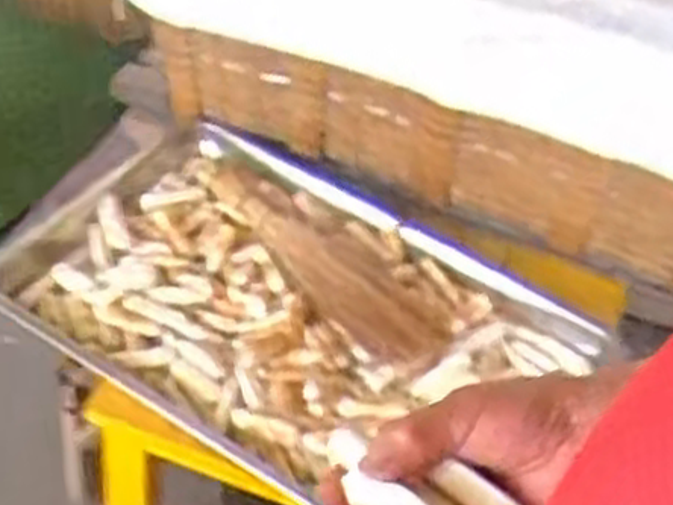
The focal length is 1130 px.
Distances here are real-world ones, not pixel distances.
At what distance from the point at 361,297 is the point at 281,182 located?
223 millimetres

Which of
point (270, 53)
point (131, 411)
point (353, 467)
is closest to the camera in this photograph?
point (353, 467)

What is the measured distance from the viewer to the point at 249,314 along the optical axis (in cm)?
122.1

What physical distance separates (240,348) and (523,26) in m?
0.439

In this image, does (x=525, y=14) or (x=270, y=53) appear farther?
(x=270, y=53)

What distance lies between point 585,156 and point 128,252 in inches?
20.45

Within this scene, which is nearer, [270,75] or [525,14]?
[525,14]

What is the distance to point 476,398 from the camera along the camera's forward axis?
1.599ft

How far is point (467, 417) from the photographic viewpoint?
0.484 metres

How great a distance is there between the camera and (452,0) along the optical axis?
1.171 meters

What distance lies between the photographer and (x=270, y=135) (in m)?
1.463

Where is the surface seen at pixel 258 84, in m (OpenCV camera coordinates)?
(-0.097, -0.208, 1.407)

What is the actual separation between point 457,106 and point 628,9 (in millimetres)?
234

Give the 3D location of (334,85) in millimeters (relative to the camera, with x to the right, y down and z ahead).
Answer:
(-3, -184, 1259)

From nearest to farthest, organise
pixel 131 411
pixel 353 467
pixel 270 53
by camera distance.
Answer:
pixel 353 467 < pixel 131 411 < pixel 270 53

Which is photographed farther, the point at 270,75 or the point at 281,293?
the point at 270,75

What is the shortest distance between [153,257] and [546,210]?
0.446 meters

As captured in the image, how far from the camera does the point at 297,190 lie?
1.378 meters

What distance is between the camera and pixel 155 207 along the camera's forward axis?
1332 mm

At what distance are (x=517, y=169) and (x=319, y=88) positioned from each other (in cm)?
25.2

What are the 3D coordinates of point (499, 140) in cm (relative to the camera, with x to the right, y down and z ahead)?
(18.0, -12.4, 126.4)

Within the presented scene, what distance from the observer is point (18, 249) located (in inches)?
48.34

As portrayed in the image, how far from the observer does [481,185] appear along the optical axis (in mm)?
1295
